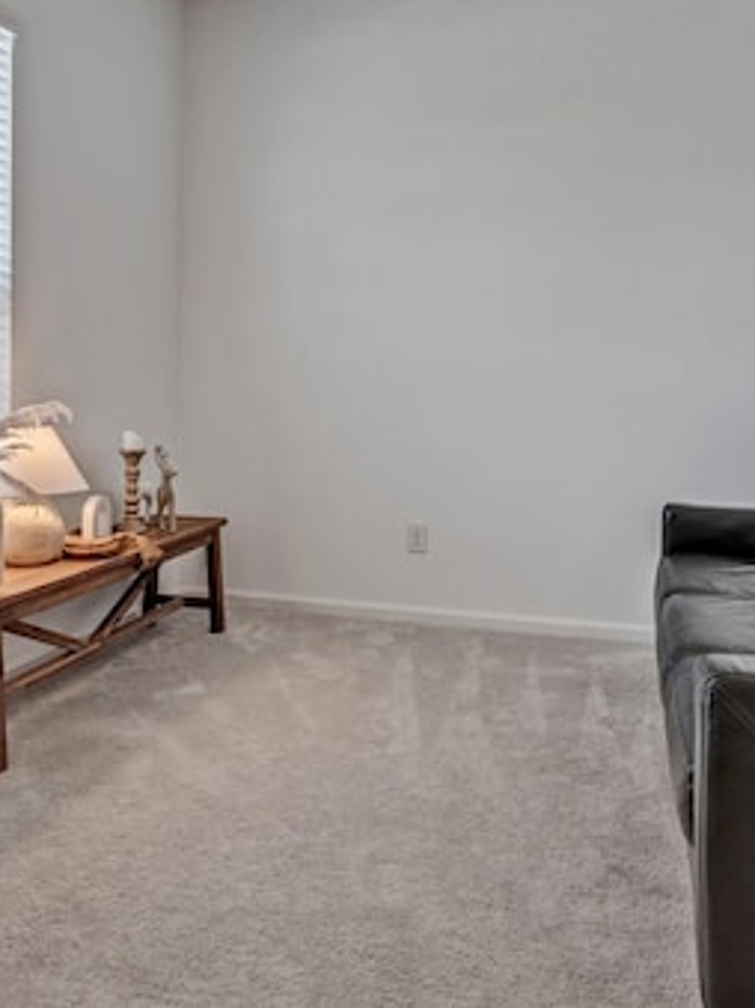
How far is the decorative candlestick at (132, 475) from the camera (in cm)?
330.7
